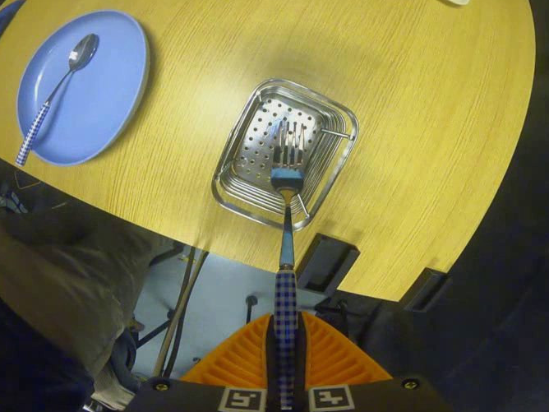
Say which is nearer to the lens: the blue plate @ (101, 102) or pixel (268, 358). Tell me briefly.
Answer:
Pixel (268, 358) is the nearer one.
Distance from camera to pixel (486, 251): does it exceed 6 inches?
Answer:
Yes
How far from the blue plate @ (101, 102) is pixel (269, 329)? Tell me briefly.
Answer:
Looks like 12.0 inches.
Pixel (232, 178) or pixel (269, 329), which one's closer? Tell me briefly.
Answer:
That's pixel (269, 329).
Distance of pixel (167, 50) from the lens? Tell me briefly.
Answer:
Its depth is about 9.0 inches.
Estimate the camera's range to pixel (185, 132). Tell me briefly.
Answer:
It's about 10.4 inches away.
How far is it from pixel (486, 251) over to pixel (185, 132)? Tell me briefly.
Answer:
I'd say 18.1 inches.
